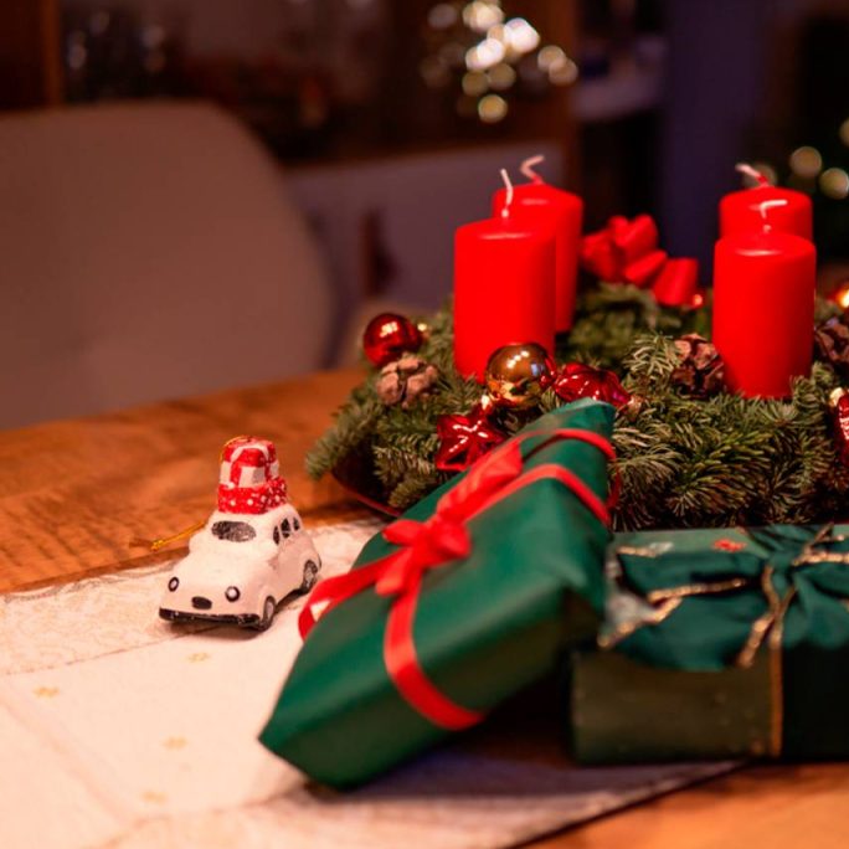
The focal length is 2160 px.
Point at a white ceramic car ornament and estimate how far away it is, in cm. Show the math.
Position in the image: (243, 545)
Edge pixels: (220, 619), (276, 452)
Size in the image = √((276 - 220)² + (619 - 452)²) = 176 px
True size ≈ 9.0 cm
Depth = focal length · true size / size in the image = 2160 · 9.0 / 176 = 110.5 cm
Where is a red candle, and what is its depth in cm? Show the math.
Position in the image: (502, 288)
Edge pixels: (479, 376), (516, 219)
Size in the image = √((516 - 479)² + (376 - 219)²) = 161 px
True size ≈ 9.2 cm
Depth = focal length · true size / size in the image = 2160 · 9.2 / 161 = 123.4 cm
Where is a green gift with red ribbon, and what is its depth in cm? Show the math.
Position in the image: (452, 605)
Edge pixels: (296, 765), (612, 407)
Size in the image = √((612 - 296)² + (765 - 407)²) = 478 px
True size ≈ 20.7 cm
Depth = focal length · true size / size in the image = 2160 · 20.7 / 478 = 93.5 cm
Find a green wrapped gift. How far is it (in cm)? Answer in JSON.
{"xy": [831, 644], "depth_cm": 93.7}
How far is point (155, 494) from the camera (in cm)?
130.8
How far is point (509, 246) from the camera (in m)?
1.208
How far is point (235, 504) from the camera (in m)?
1.099
